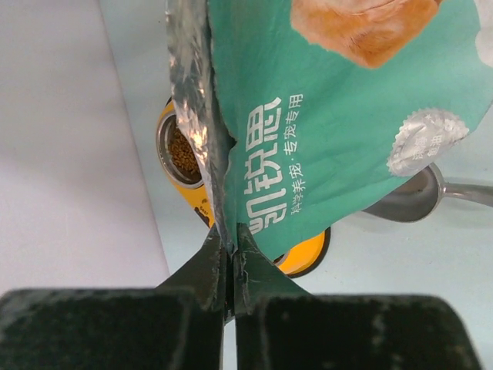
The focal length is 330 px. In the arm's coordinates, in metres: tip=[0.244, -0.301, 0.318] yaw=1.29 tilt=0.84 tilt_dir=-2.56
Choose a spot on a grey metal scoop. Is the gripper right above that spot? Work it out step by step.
Grey metal scoop: at (416, 196)
Going straight down, the gripper lands at: (412, 127)
Error right in the image ≈ 0.022 m
Error up in the image ≈ -0.070 m
Image right, in the arm's axes = (cos(yaw), sin(yaw)) = (cos(1.29), sin(1.29)) = (0.277, 0.961)
Image up, in the arm's axes = (-sin(yaw), cos(yaw)) = (-0.961, 0.277)
Move = error right × image right + error up × image up = 0.022 × (0.277, 0.961) + (-0.070) × (-0.961, 0.277) = (0.073, 0.002) m
Target = tip + move = (0.244, -0.301) + (0.073, 0.002) = (0.317, -0.299) m
Distance to move = √(0.073² + 0.002²) = 0.073 m
Lined up (within 0.02 m)? 0.073 ≥ 0.02, so no
